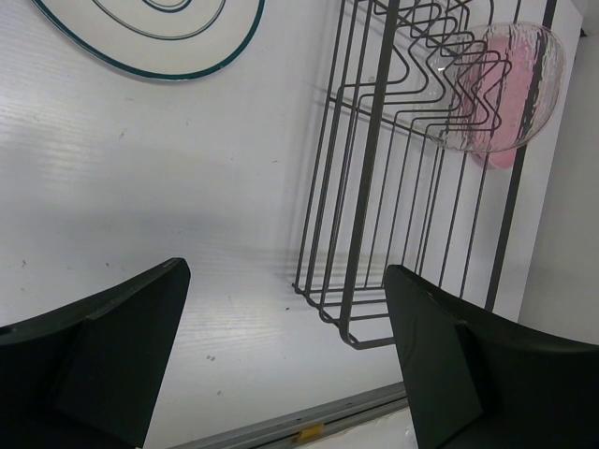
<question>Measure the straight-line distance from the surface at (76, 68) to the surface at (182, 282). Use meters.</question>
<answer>0.192m</answer>
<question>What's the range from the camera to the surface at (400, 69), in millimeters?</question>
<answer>431mm</answer>
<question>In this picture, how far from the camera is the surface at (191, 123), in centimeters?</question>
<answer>29.7cm</answer>
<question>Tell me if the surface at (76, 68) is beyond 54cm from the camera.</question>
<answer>No</answer>
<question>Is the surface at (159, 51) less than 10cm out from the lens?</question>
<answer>No</answer>
